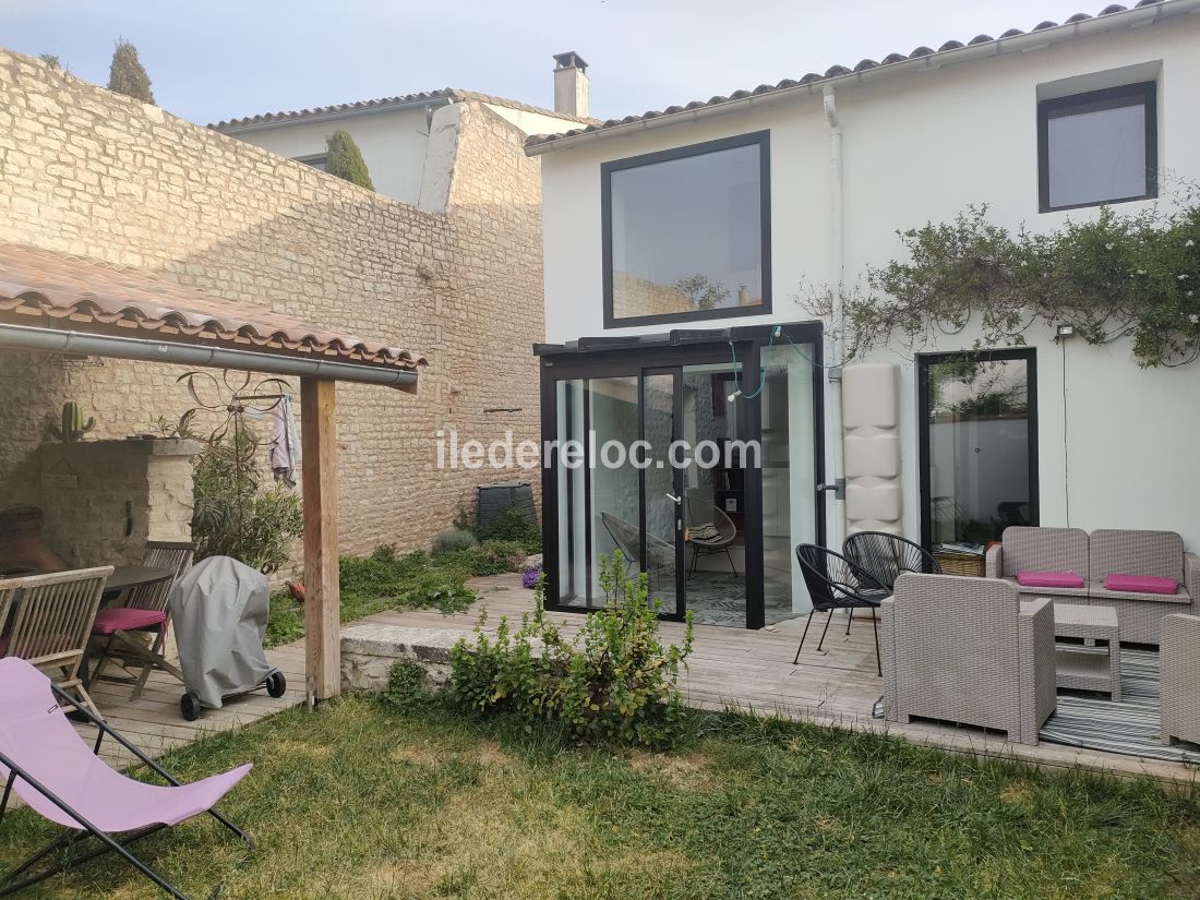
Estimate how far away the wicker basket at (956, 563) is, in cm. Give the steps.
Edge pixels: (934, 557), (985, 561)
Real span ≈ 40.3 cm
Apparent span = √((985 − 934)² + (561 − 557)²) = 51 px
Focal length ≈ 830 px
Distance = focal length × real span / apparent span = 830 × 40.3 / 51 = 655.9 cm
